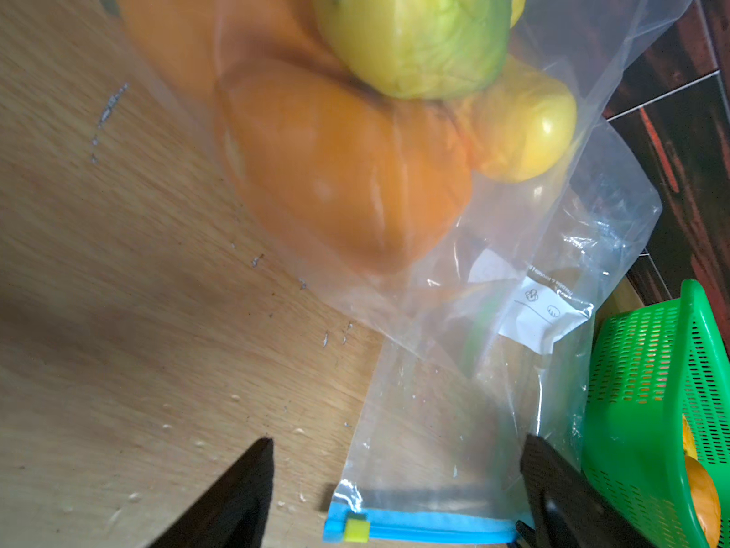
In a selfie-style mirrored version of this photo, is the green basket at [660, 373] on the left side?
Yes.

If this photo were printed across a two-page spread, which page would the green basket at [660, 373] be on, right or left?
Right.

